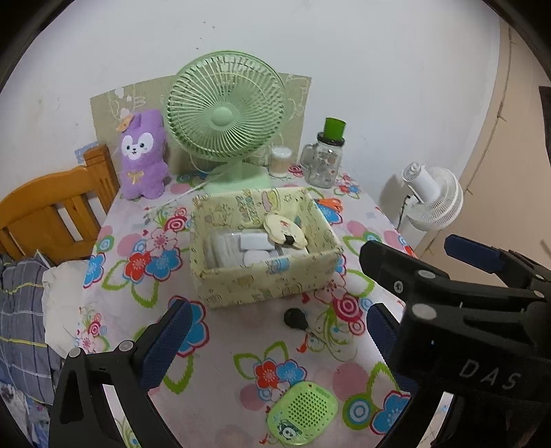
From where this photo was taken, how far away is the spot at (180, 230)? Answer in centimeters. 39.4 centimeters
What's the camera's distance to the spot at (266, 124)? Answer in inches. 12.6 inches
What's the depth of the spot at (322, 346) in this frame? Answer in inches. 10.8 inches
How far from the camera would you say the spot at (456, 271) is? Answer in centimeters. 99.3 centimeters
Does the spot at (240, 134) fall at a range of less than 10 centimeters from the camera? nope
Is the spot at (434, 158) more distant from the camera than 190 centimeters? nope
